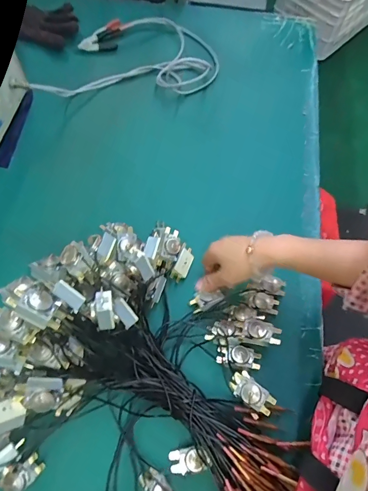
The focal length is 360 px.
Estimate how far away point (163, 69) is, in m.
0.68
